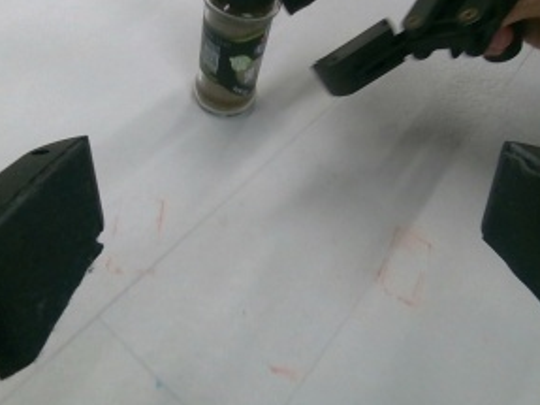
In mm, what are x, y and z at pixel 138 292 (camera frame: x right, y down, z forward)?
(-64, 44, 200)

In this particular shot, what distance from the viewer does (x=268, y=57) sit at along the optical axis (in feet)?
0.990

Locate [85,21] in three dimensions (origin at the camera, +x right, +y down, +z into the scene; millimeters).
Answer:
(-129, -127, 281)

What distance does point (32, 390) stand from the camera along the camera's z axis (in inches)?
6.73

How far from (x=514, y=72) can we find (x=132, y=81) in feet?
1.066

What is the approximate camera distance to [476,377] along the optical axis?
0.216 m

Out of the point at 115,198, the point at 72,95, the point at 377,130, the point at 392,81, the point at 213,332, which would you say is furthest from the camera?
the point at 392,81

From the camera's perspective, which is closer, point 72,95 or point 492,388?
point 492,388

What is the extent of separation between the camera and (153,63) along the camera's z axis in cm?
27.5

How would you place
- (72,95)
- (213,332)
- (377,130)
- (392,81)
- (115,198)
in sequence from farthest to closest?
(392,81) > (377,130) > (72,95) > (115,198) > (213,332)

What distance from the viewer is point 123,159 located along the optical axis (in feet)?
0.768

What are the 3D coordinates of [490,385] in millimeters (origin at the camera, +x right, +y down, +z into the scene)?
(115, 96, 215)

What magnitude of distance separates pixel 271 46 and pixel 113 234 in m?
0.187

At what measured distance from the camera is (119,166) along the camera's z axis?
23.1cm

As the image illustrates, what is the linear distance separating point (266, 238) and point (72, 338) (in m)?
0.106

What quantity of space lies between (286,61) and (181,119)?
3.90 inches

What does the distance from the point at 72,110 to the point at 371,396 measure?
230 mm

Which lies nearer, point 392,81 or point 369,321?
point 369,321

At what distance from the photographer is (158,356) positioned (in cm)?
18.8

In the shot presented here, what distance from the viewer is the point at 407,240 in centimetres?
24.9

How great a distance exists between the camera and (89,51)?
0.269 m

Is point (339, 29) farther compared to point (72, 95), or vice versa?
point (339, 29)

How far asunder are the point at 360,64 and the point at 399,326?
137 millimetres
